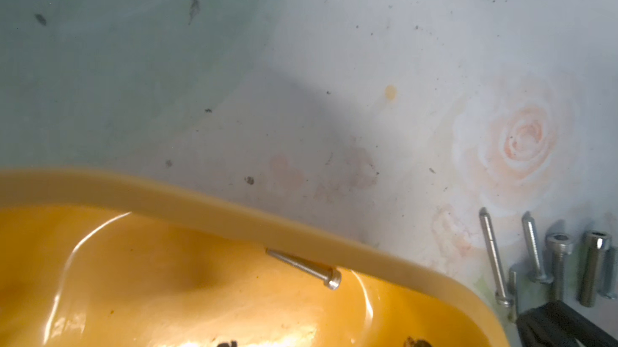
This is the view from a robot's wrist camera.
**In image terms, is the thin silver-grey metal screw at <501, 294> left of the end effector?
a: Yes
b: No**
b

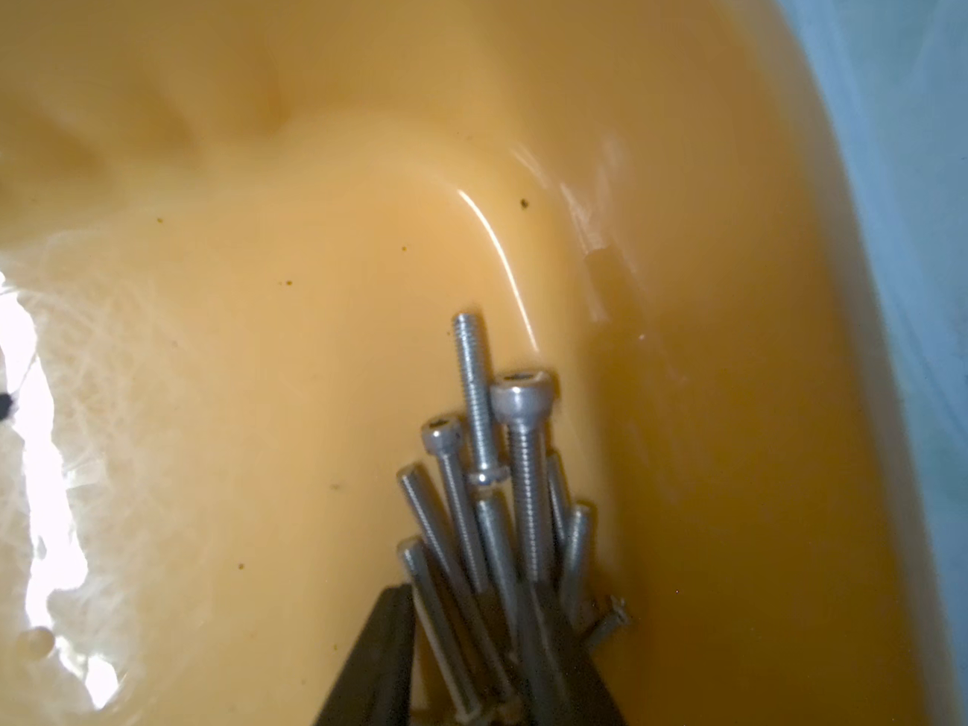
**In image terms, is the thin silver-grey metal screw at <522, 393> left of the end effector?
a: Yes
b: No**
b

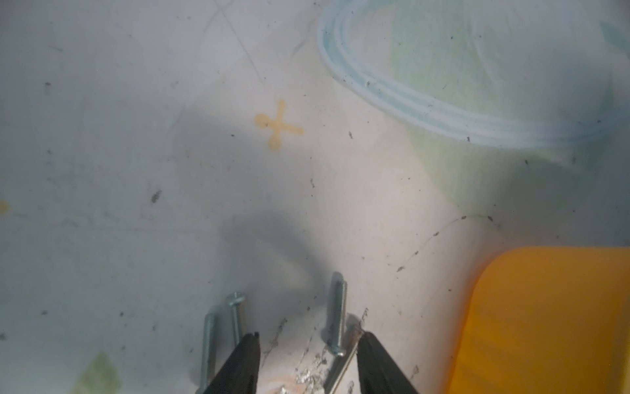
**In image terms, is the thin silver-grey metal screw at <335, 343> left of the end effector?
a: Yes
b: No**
b

